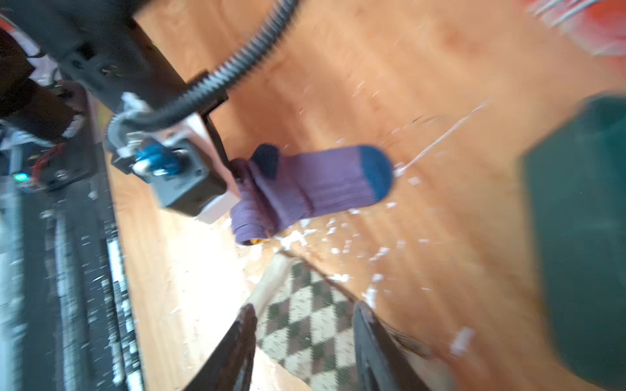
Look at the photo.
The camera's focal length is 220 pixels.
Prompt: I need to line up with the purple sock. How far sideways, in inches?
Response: Just about 0.7in to the right.

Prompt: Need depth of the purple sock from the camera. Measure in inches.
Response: Approximately 10.7in.

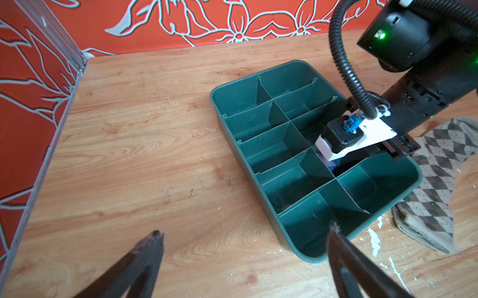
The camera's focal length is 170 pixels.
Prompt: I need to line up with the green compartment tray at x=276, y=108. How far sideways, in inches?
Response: Just about 2.8in to the right.

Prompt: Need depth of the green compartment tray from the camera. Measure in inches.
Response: Approximately 13.3in.

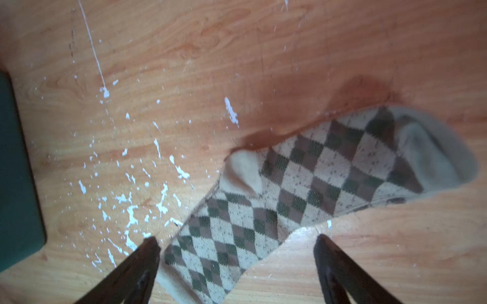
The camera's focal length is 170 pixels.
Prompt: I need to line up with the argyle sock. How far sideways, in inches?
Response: Just about 4.2in to the right.

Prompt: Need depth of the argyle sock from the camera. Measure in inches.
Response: Approximately 5.0in.

